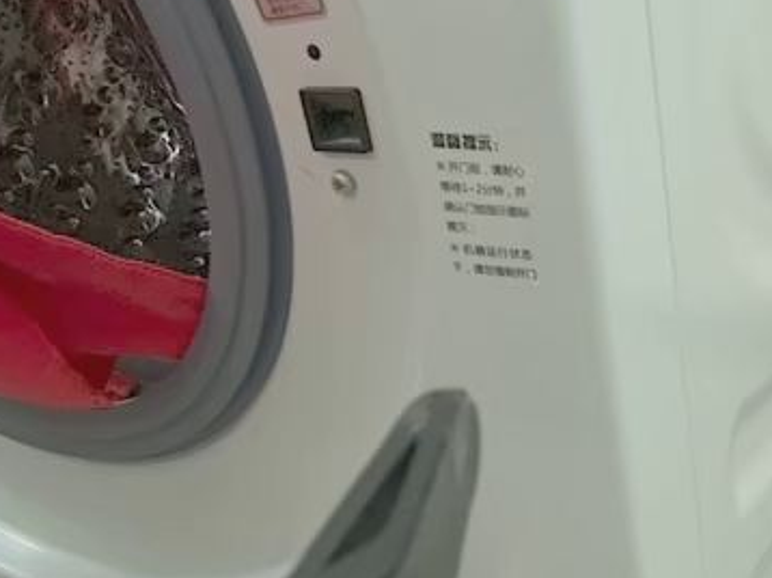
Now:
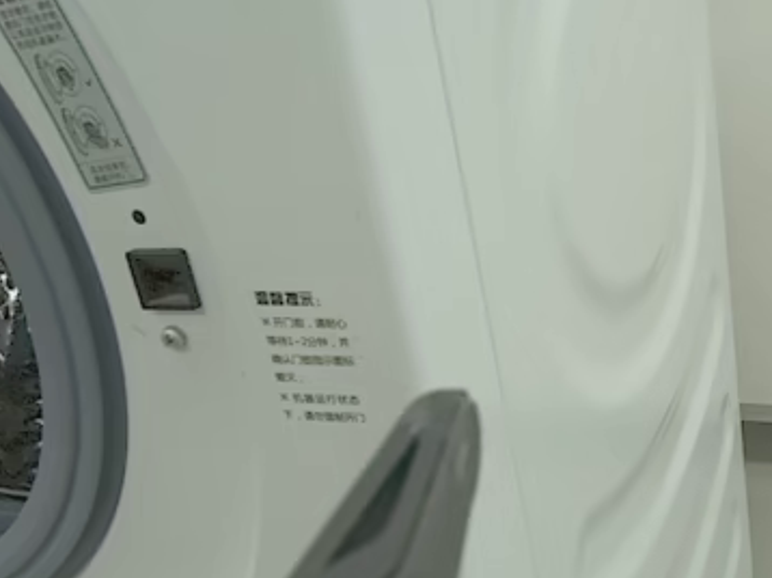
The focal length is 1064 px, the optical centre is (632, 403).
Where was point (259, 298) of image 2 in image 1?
[435, 141]
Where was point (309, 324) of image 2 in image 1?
[485, 170]
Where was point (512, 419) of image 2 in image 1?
[679, 297]
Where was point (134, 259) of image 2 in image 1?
[307, 97]
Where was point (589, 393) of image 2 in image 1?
[751, 275]
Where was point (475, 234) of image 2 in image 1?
[657, 88]
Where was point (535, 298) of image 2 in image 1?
[709, 167]
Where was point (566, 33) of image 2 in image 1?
out of view
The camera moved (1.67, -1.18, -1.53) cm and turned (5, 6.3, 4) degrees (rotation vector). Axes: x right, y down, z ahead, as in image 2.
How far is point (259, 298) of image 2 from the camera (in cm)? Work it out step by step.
In image 1: (435, 141)
Lens distortion: small
With the camera's turn undone = (435, 141) rotated by (-5, -6.3, -4) degrees = (301, 250)
Parallax in y = 250 − 298 = -48 px
Pixels from centre = 250 − 403 = -153 px
Depth = (focal length × move down − pixels from centre × move ahead) ÷ parallax = (1064 × (-1.18) − (-153) × (-1.53)) ÷ (-48) = (-1255.52 − 234.09) ÷ (-48) = -1489.61 ÷ (-48) = 31.0 cm
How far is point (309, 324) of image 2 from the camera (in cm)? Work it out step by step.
In image 1: (485, 170)
Lens distortion: small
With the camera's turn undone = (485, 170) rotated by (-5, -6.3, -4) degrees = (354, 277)
Parallax in y = 277 − 324 = -47 px
Pixels from centre = 277 − 403 = -126 px
Depth = (focal length × move down − pixels from centre × move ahead) ÷ parallax = (1064 × (-1.18) − (-126) × (-1.53)) ÷ (-47) = (-1255.52 − 192.78) ÷ (-47) = -1448.3 ÷ (-47) = 30.8 cm
